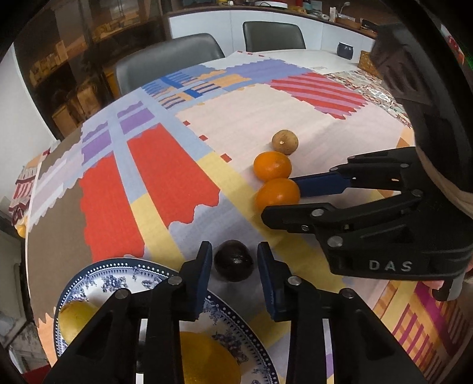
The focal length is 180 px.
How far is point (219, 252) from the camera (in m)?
0.12
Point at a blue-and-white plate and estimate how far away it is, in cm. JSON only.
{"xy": [94, 284], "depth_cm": 11.5}
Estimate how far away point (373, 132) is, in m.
0.22
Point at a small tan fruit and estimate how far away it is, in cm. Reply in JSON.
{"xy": [284, 141], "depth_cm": 17.9}
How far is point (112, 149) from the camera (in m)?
0.23
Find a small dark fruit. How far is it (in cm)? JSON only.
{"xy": [232, 261], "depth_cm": 11.4}
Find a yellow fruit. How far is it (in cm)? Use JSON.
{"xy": [196, 352], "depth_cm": 6.9}
